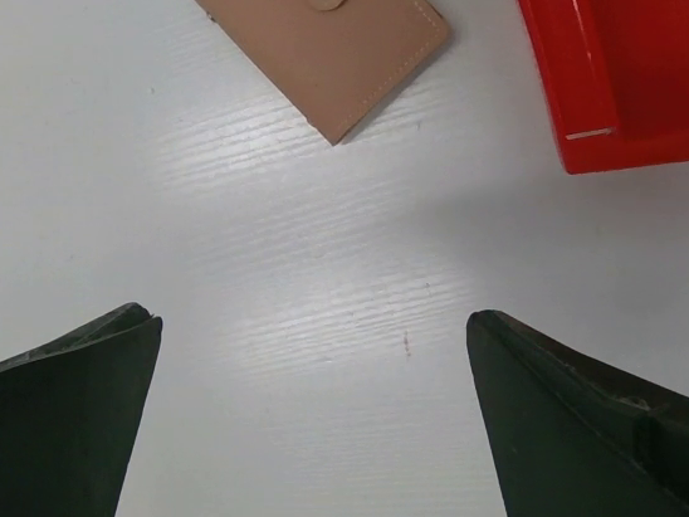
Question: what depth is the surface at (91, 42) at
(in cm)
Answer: 28.6cm or so.

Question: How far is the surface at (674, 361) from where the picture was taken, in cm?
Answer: Approximately 26.7cm.

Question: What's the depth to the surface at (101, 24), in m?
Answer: The surface at (101, 24) sits about 0.282m away.

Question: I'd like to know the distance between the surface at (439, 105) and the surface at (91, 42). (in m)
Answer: That's roughly 0.191m.

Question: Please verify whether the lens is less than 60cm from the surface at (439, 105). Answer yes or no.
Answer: Yes.

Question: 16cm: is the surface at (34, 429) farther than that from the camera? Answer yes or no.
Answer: No.

